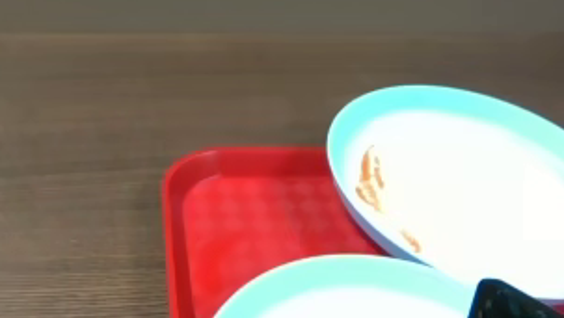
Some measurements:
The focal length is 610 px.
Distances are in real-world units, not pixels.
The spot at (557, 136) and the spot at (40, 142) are 14 inches apart.
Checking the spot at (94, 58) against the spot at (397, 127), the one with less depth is the spot at (397, 127).
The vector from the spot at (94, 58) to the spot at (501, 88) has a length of 15 inches.
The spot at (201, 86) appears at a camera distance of 21 inches.
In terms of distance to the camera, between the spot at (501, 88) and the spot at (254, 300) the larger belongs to the spot at (501, 88).
